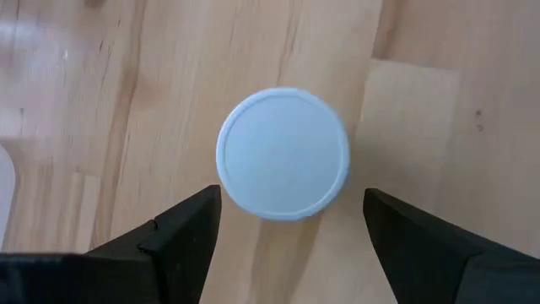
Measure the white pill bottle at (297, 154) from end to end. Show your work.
Real size ≈ 3.9 cm
Edge pixels: (216, 154), (349, 154)
Size in pixels = 349 − 216 = 133 px
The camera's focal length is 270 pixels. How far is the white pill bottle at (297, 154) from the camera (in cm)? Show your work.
Distance from the camera = focal length × real size / size in pixels = 270 × 3.9 / 133 = 7.9 cm
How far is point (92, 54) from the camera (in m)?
0.154
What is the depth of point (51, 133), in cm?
15.7
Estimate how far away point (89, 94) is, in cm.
15.4
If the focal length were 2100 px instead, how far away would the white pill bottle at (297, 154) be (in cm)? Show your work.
Distance from the camera = focal length × real size / size in pixels = 2100 × 3.9 / 133 = 61.6 cm
